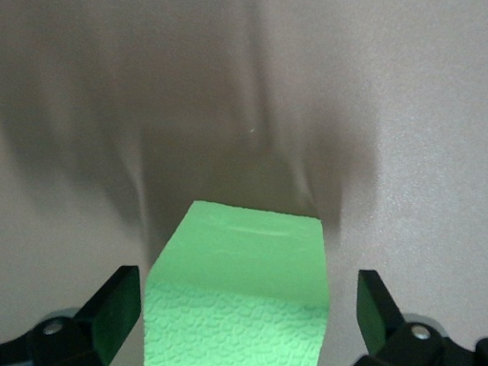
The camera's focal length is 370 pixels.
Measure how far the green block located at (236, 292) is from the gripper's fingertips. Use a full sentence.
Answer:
The straight-line distance between the gripper tips and the green block located at (236, 292) is 5.3 centimeters.
